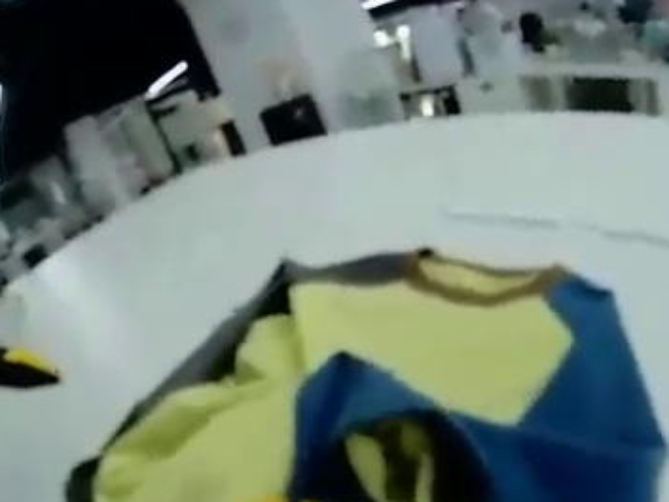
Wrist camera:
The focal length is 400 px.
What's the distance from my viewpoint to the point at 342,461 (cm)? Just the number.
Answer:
14.1
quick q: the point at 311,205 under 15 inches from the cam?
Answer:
no
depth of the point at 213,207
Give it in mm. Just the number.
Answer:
850
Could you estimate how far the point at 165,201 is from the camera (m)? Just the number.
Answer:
1.224
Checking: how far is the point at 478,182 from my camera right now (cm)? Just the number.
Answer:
49.3
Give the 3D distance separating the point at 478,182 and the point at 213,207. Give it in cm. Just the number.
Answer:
57.6
